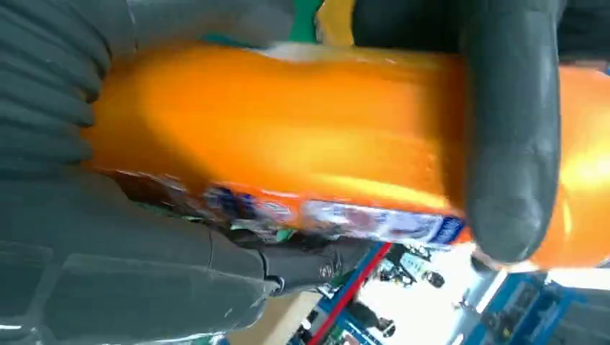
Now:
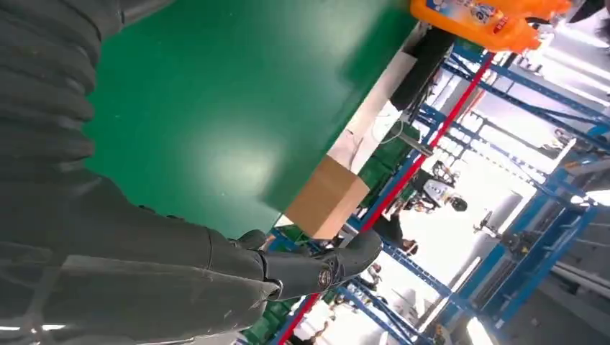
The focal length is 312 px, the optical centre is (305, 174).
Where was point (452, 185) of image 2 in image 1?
[428, 259]
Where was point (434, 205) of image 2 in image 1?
[411, 280]
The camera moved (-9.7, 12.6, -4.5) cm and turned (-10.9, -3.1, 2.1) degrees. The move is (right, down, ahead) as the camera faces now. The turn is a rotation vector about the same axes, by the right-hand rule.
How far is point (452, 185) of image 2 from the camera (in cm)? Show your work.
Same point in image 1: (428, 259)
Lens distortion: small
Corrected for the turn = (428, 259) rotated by (10.9, 3.1, -2.1) degrees = (446, 194)
Parallax in y = 194 - 185 = 9 px, too small to triangulate
Estimated depth ≈ 354.8 cm
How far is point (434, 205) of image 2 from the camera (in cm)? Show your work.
Same point in image 1: (411, 280)
Lens distortion: small
Corrected for the turn = (411, 280) rotated by (10.9, 3.1, -2.1) degrees = (428, 214)
Parallax in y = 214 - 205 = 9 px, too small to triangulate
Estimated depth ≈ 365.7 cm
